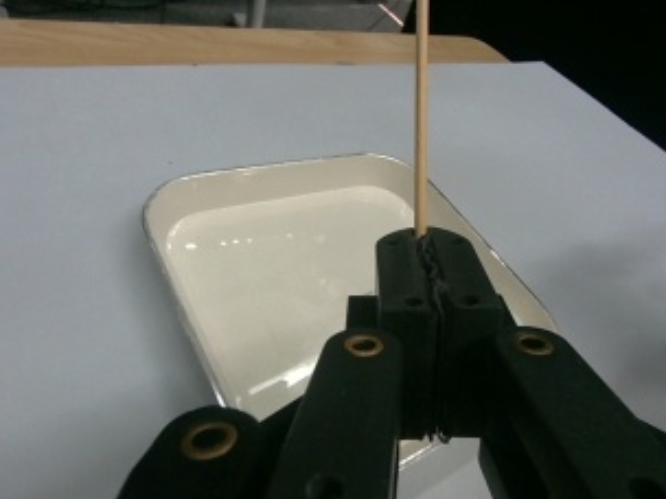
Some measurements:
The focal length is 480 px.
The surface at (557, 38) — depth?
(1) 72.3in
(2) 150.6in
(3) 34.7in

(3)

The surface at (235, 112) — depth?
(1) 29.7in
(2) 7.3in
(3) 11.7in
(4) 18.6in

(3)

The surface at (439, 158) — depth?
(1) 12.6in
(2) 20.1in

(1)

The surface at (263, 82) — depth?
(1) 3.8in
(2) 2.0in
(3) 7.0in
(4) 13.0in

(4)

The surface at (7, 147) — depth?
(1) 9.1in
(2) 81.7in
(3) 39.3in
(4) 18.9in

(1)

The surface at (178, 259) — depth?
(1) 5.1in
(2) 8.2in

(2)

